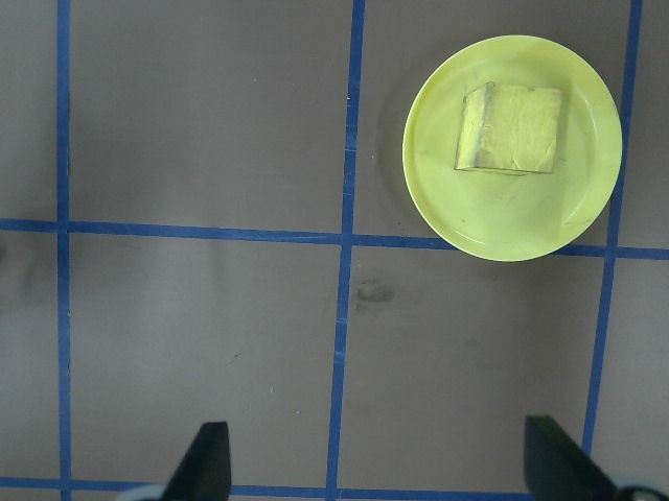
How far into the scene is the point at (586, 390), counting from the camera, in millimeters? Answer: About 449 millimeters
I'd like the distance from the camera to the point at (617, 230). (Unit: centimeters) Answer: About 43.1 centimeters
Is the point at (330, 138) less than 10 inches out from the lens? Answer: No
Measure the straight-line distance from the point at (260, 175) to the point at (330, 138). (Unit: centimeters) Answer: About 6.8 centimeters
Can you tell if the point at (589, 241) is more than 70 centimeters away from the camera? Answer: No
